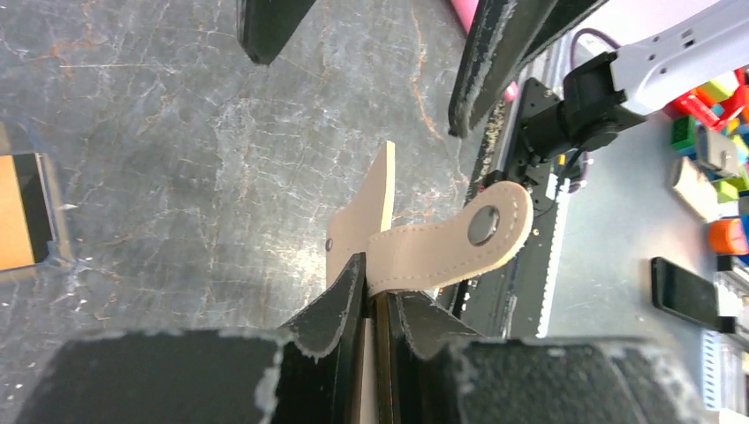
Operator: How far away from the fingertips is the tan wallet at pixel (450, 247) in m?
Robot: 0.062 m
